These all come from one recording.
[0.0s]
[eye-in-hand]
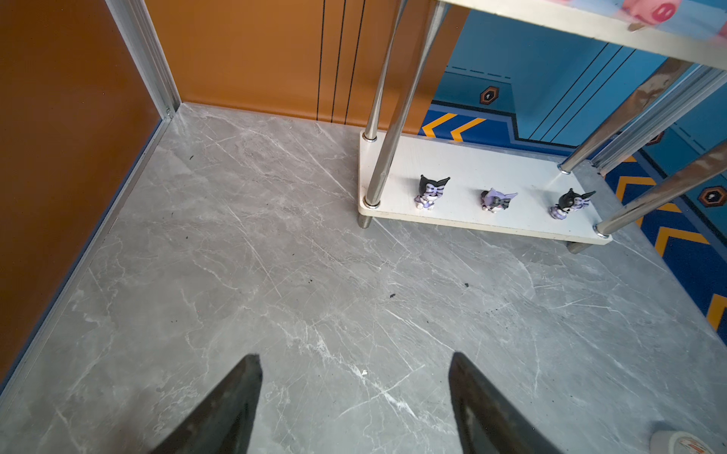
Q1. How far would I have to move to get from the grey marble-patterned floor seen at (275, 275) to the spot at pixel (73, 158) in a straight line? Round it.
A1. 13in.

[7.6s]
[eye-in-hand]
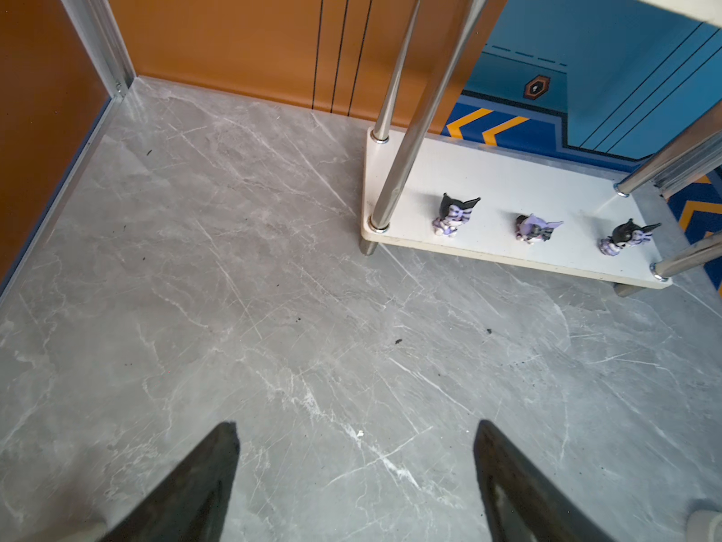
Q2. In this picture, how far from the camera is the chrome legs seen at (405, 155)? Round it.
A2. 12in.

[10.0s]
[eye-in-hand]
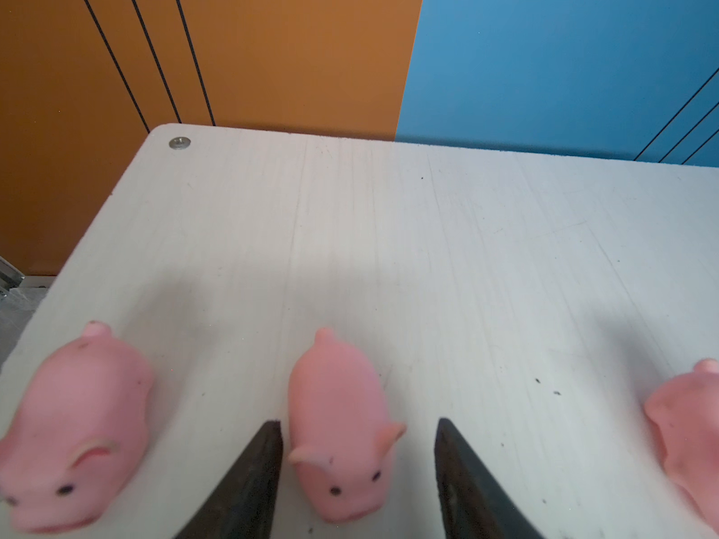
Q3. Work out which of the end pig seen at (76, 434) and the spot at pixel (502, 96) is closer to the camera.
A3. The end pig seen at (76, 434).

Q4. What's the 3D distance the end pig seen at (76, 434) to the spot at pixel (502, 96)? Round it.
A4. 15in.

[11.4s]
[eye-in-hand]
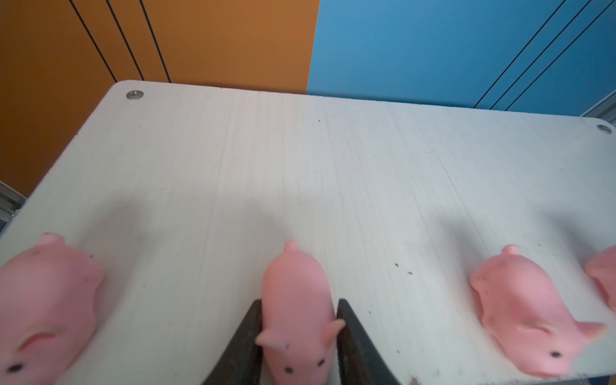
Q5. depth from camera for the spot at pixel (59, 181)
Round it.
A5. 5in.

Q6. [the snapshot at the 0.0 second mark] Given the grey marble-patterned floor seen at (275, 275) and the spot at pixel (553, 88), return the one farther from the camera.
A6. The spot at pixel (553, 88).

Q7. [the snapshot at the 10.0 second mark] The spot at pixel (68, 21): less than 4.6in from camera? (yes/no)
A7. No.

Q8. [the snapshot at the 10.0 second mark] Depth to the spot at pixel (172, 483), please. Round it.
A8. 4in.

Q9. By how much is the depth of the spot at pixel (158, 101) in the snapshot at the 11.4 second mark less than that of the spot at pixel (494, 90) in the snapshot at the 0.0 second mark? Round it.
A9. 17in.

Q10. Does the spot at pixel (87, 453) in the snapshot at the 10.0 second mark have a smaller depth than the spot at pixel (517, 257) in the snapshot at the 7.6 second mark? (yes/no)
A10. Yes.

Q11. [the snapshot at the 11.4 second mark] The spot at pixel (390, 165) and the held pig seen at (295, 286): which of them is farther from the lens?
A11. The spot at pixel (390, 165).

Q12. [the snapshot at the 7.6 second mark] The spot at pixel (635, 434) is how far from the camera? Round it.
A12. 17in.

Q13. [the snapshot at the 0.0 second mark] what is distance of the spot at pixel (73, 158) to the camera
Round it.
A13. 15in.

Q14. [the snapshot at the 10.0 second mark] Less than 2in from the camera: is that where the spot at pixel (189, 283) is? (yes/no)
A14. No.

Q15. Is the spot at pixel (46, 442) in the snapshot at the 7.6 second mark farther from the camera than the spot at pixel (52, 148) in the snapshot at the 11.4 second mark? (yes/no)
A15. No.

